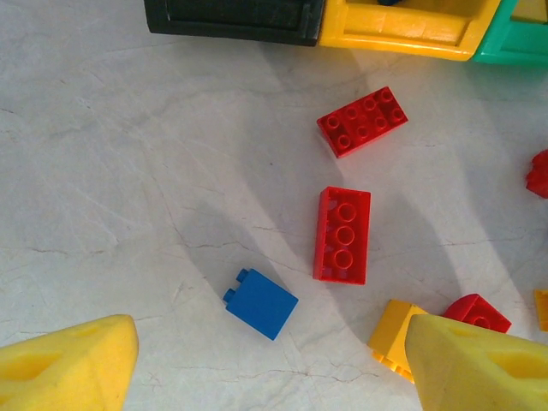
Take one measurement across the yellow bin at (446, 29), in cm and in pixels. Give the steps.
True size ~ 12.0 cm
Edge pixels: (321, 30), (485, 30)
Apparent size = 485 - 321 = 164 px
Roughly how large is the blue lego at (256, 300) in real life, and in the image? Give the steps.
True size ~ 3.8 cm
Edge pixels: (238, 288), (286, 320)
Apparent size = sqrt((286 - 238)**2 + (320 - 288)**2) = 58 px
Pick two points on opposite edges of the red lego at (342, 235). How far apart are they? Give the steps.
True size ~ 6.4 cm
Edge pixels: (338, 282), (347, 189)
Apparent size = sqrt((347 - 338)**2 + (282 - 189)**2) = 93 px
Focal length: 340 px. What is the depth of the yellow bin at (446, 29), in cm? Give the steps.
Depth = focal length * true size / apparent size = 340 * 12.0 / 164 = 24.9 cm
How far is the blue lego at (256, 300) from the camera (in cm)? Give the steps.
Depth = focal length * true size / apparent size = 340 * 3.8 / 58 = 22.3 cm
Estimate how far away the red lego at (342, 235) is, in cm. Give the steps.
Depth = focal length * true size / apparent size = 340 * 6.4 / 93 = 23.4 cm
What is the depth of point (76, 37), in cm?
25.3
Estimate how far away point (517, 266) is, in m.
0.263
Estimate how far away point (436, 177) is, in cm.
26.8
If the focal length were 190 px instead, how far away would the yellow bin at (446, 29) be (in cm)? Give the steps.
Depth = focal length * true size / apparent size = 190 * 12.0 / 164 = 13.9 cm
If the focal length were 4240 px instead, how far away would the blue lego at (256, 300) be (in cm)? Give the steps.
Depth = focal length * true size / apparent size = 4240 * 3.8 / 58 = 277.8 cm
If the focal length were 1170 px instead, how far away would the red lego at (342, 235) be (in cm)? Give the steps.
Depth = focal length * true size / apparent size = 1170 * 6.4 / 93 = 80.5 cm
